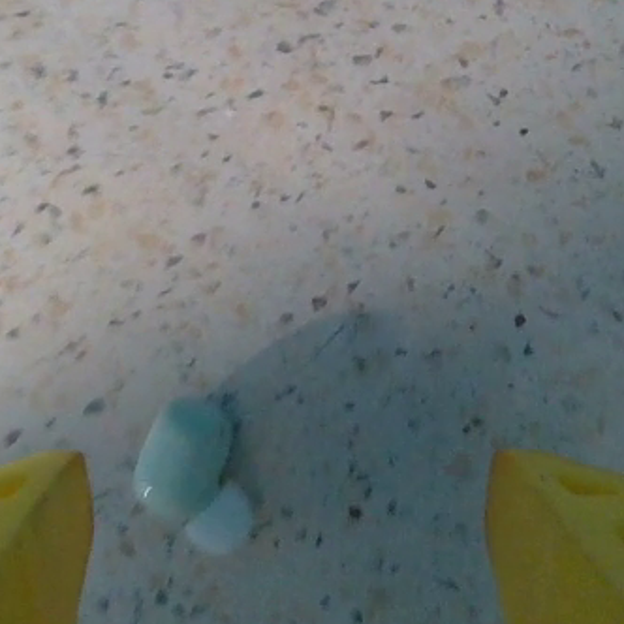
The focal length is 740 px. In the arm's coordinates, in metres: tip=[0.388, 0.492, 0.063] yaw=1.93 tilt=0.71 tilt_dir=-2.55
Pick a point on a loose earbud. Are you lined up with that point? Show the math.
Loose earbud: at (185, 459)
Where the gripper would land if lowered straight down: (332, 457)
Gap right in the picture ≈ -0.023 m
Gap up in the picture ≈ 0.001 m
Picture right, in the arm's axes = (cos(yaw), sin(yaw)) = (cos(1.93), sin(1.93)) = (-0.352, 0.936)
Picture up, in the arm's axes = (-sin(yaw), cos(yaw)) = (-0.936, -0.352)
Move = gap right * picture right + gap up * picture up = -0.023 * (-0.352, 0.936) + 0.001 * (-0.936, -0.352) = (0.007, -0.022) m
Goal = tip + move = (0.388, 0.492) + (0.007, -0.022) = (0.395, 0.470) m
Distance to move = sqrt(0.007^2 + (-0.022)^2) = 0.023 m
Lined up (within 0.02 m)? 0.023 >= 0.02, so no
